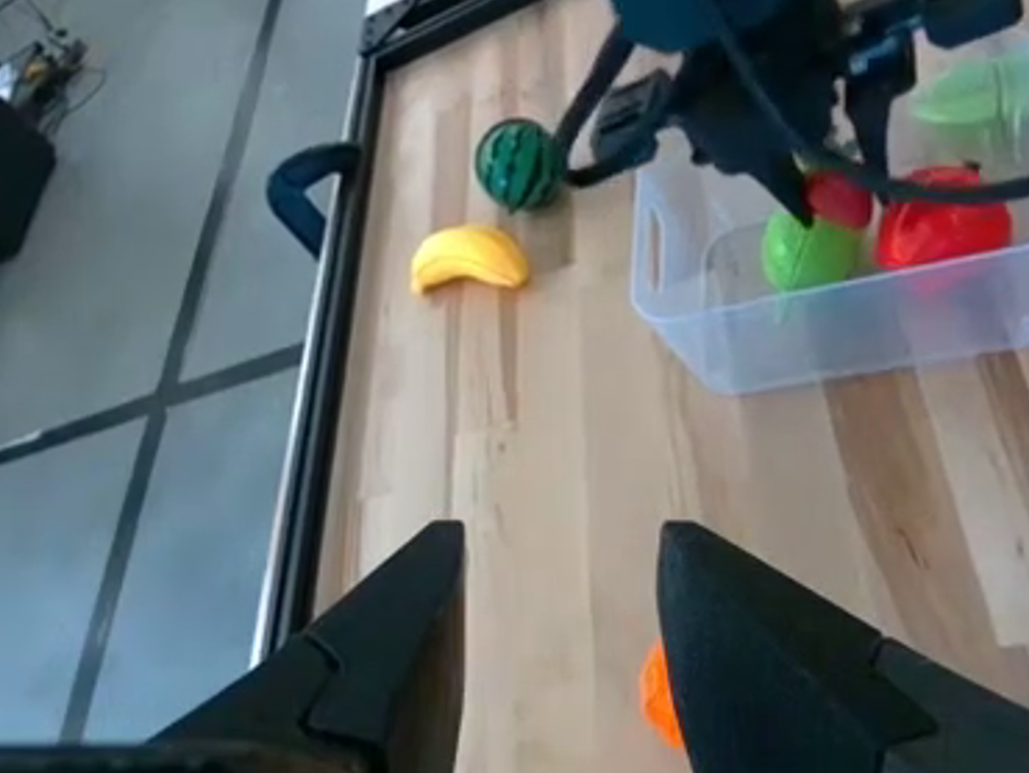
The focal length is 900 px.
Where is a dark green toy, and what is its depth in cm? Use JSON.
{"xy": [518, 148], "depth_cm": 61.0}
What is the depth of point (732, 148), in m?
0.38
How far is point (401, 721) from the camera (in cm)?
6.5
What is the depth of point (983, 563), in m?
0.39
